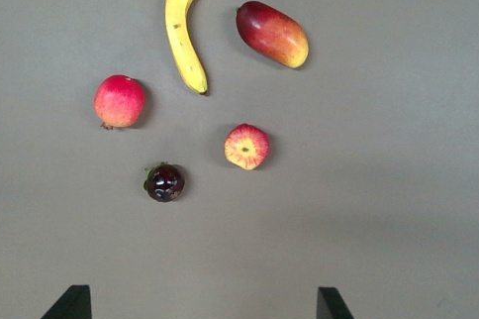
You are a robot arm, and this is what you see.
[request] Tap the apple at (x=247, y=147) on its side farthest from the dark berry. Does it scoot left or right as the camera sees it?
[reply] left
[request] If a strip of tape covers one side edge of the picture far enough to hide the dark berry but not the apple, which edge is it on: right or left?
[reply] left
